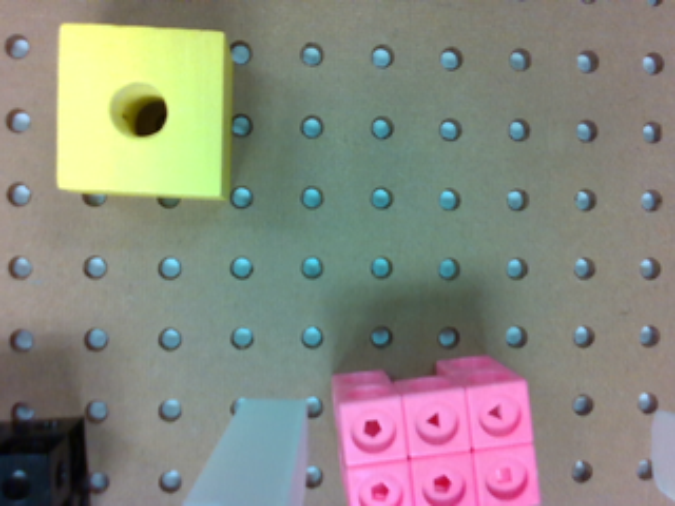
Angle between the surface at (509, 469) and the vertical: 83 degrees
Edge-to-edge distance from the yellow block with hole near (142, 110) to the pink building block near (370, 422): 3 inches
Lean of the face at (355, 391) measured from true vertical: 1 degree
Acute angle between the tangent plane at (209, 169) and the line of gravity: 89 degrees
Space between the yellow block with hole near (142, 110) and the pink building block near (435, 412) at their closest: 3 inches
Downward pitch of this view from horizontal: 85 degrees
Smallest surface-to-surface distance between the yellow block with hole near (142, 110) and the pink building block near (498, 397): 4 inches
